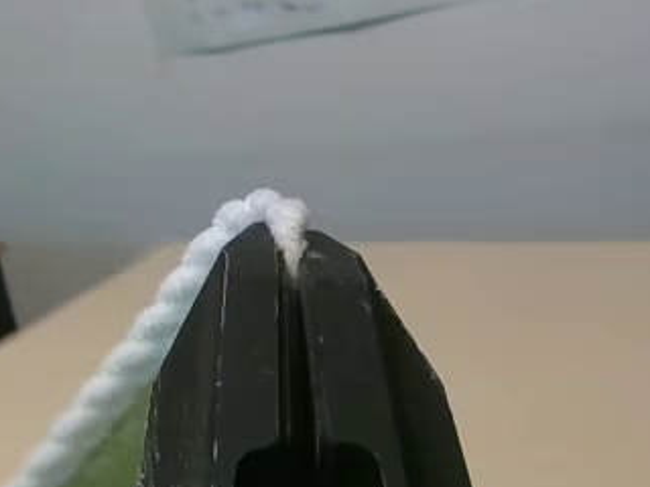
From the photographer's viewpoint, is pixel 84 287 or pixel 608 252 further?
pixel 84 287

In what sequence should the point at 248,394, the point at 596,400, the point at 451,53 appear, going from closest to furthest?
the point at 248,394, the point at 596,400, the point at 451,53

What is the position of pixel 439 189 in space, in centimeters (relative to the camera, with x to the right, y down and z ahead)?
(19.0, -9.3, 139.5)

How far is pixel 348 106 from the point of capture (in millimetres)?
1400

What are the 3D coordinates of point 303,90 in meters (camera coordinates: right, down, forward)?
(-0.039, -0.274, 1.420)

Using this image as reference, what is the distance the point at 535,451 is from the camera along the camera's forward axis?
595 mm

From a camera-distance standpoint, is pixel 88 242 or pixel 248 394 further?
pixel 88 242

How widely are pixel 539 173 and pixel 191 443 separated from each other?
1292 millimetres

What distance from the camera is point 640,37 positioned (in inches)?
46.82

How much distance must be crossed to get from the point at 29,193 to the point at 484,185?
1029 millimetres

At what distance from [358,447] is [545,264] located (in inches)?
34.52

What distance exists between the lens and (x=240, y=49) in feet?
4.715

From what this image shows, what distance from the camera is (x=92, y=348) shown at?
0.863 meters

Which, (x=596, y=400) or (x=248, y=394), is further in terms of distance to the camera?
(x=596, y=400)

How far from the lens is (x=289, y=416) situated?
0.282ft

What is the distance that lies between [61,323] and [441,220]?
2.336 feet

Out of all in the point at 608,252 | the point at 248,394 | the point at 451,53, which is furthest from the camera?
the point at 451,53

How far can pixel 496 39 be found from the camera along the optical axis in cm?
126.5

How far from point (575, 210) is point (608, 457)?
790mm

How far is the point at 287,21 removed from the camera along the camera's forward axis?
1381mm

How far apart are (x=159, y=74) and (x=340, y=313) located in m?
1.501

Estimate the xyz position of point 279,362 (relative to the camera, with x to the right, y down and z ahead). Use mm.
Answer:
(-5, 13, 93)

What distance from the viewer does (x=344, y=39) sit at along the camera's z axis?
1357mm
